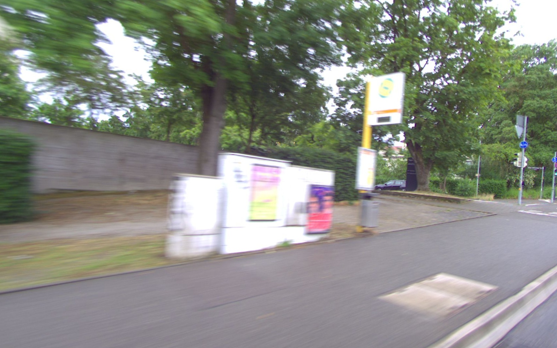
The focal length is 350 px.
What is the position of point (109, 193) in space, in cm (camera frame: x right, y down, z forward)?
(-501, 56, 1042)

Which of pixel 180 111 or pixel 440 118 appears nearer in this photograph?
pixel 440 118

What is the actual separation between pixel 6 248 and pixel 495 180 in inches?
1462

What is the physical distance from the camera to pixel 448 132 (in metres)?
19.2

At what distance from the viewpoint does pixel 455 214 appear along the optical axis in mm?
11535

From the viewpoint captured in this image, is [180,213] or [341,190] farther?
[341,190]

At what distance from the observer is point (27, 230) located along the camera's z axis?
6.31 m

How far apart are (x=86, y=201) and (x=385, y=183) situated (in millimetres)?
31050

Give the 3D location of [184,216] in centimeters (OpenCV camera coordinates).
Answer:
(-130, 57, 485)

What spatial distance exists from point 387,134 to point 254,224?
425 inches

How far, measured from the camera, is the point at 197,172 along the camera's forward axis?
16.7 ft

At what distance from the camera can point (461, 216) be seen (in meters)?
11.0

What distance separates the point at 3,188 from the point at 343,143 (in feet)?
35.8

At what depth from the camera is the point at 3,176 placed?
671 cm

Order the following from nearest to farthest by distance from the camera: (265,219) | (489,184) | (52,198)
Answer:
(265,219), (52,198), (489,184)

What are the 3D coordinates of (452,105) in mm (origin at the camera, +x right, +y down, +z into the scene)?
(10003, -3807, 19658)

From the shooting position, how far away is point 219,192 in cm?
518

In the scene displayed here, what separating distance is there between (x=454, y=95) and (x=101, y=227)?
17.1 meters

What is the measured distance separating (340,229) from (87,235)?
495cm

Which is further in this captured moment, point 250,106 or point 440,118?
point 440,118

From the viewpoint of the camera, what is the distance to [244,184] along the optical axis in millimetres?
5507

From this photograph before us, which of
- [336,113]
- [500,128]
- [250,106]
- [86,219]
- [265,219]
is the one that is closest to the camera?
[265,219]

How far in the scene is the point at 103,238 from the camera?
19.3 feet
